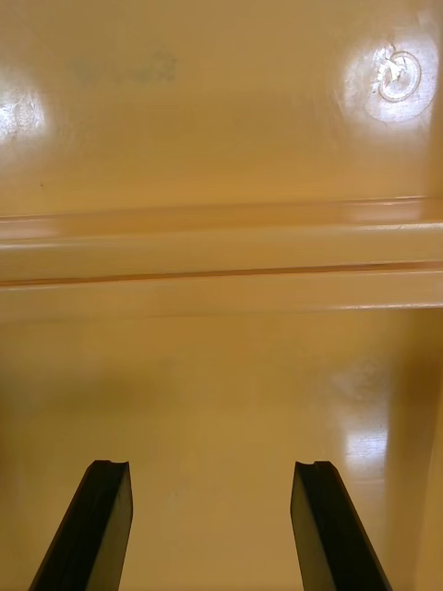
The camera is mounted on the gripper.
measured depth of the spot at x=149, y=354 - 21 cm.
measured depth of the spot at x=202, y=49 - 17 cm.
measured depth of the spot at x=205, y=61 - 17 cm.
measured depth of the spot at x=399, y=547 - 25 cm.
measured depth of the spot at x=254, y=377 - 22 cm.
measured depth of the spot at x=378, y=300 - 13 cm.
